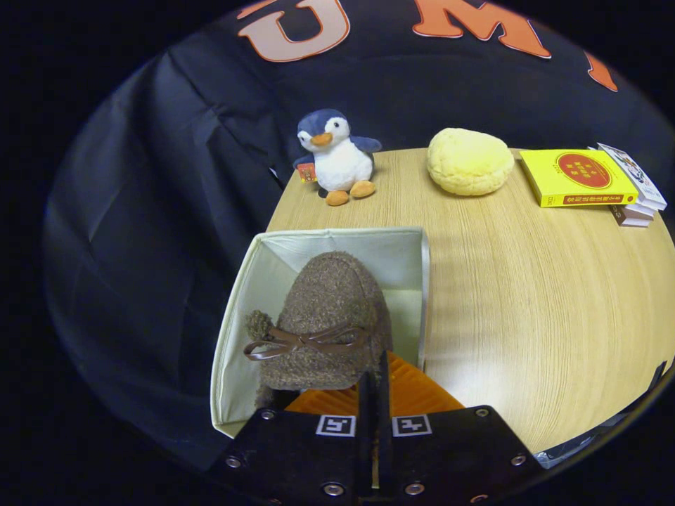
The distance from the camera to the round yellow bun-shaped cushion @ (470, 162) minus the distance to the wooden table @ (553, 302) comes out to 3 inches.
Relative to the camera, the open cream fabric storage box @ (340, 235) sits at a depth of 9 inches.
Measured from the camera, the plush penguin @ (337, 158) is 17 inches away.
